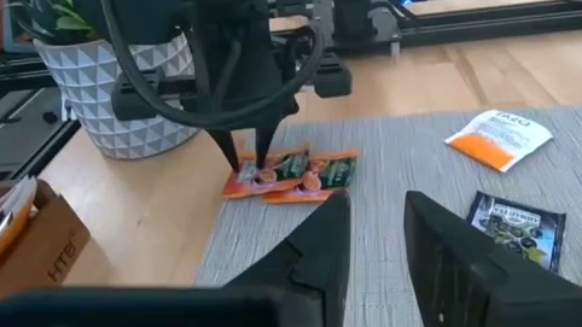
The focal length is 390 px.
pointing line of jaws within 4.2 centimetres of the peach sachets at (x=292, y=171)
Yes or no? no
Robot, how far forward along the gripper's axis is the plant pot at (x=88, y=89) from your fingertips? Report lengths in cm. about 25.6 centimetres
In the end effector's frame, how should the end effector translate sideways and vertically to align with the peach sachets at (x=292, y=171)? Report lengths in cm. left 5.3 centimetres / down 8.4 centimetres
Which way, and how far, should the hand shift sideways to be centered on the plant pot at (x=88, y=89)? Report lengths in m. left 0.240 metres
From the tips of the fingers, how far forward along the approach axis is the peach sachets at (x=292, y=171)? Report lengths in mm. about 228 millimetres
